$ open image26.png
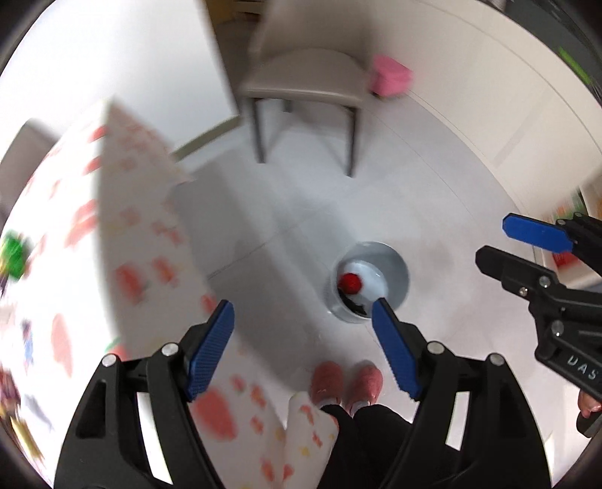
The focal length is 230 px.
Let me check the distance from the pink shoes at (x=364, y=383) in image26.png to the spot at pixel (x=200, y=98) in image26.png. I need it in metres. 1.441
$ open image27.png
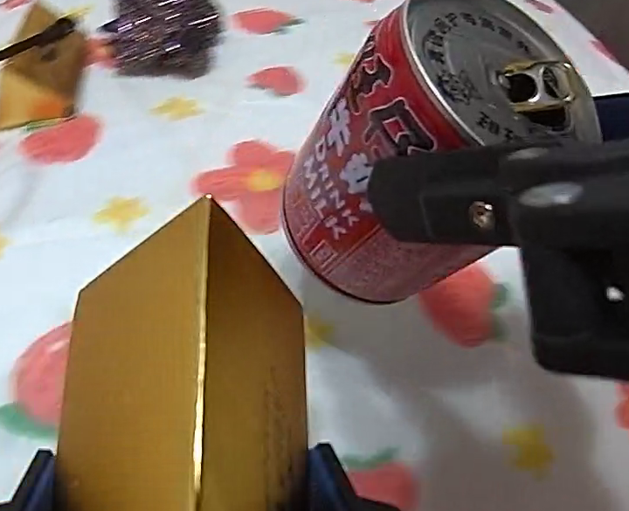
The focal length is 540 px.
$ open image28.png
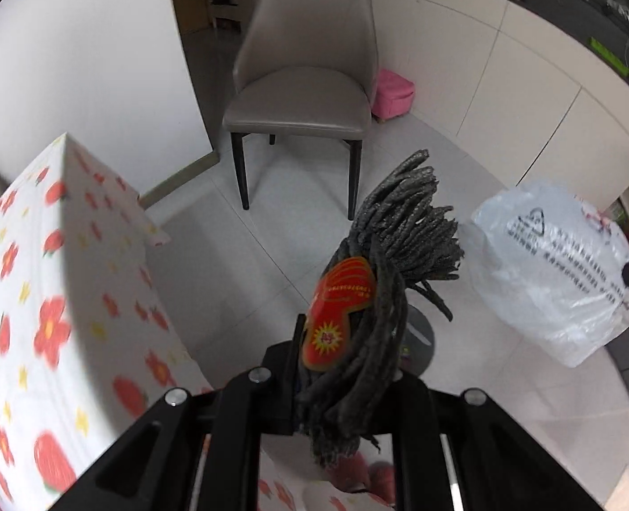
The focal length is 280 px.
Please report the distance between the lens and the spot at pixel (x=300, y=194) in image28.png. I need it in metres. 1.132
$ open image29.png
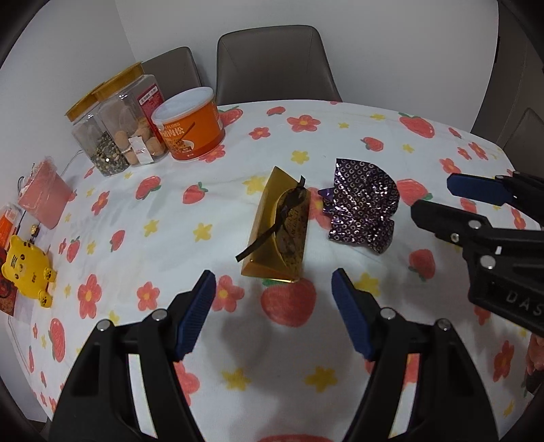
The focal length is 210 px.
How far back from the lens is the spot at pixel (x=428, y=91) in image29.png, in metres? 0.601
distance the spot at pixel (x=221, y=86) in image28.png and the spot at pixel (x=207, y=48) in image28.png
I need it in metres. 1.202
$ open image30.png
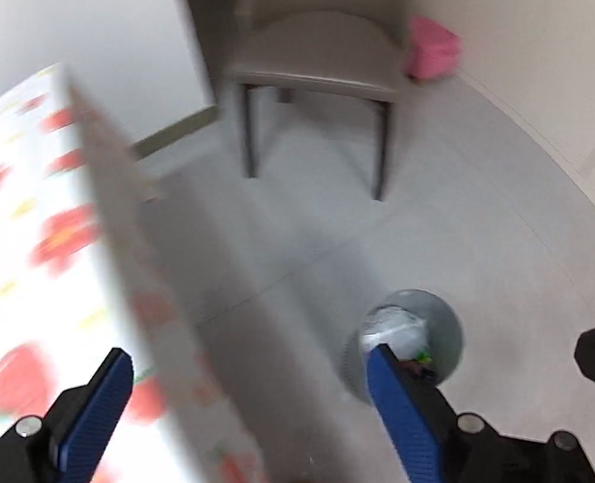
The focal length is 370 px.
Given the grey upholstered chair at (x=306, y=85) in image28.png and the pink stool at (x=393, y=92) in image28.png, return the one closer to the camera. grey upholstered chair
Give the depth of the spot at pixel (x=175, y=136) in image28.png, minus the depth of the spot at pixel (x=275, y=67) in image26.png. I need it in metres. 0.275
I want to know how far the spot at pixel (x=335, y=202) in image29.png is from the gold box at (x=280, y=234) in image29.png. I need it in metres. 0.065
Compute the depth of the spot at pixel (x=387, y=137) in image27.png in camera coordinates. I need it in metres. 0.123
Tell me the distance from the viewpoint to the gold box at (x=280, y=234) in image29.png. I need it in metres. 0.168
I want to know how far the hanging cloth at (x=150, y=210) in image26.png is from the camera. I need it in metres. 0.337
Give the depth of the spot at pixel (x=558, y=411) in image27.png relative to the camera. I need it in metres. 0.219
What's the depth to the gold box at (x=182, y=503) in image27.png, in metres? 0.062
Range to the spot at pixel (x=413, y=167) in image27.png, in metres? 0.110
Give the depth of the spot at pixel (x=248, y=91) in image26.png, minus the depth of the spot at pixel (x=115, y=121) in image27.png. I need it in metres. 0.383
